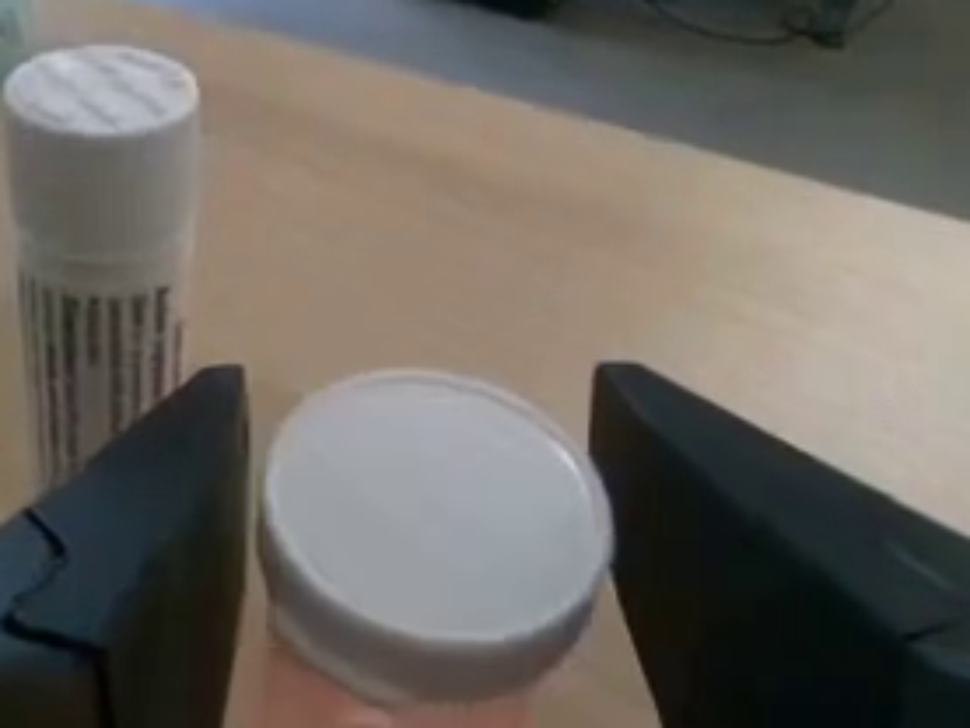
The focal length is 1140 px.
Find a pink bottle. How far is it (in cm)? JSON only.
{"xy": [414, 582], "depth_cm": 7.8}
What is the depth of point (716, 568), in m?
0.080
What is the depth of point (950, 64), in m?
2.748
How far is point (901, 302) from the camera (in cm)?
22.1
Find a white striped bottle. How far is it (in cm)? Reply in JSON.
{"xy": [103, 250], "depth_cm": 10.8}
